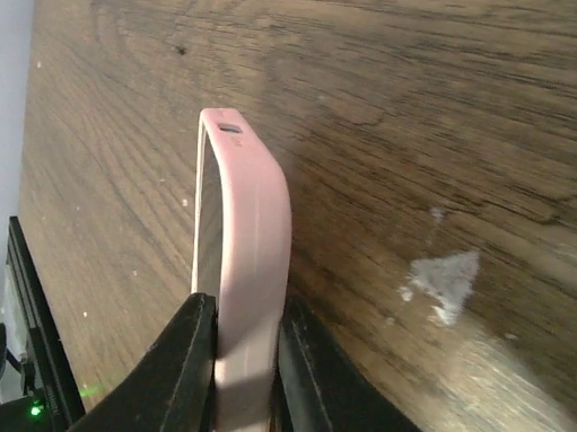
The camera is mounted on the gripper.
- Work out where to send the fingers, relative to themselves, to reach the pink rubbery phone case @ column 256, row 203.
- About 0.2 centimeters to the right, 3.2 centimeters up and 0.5 centimeters back.
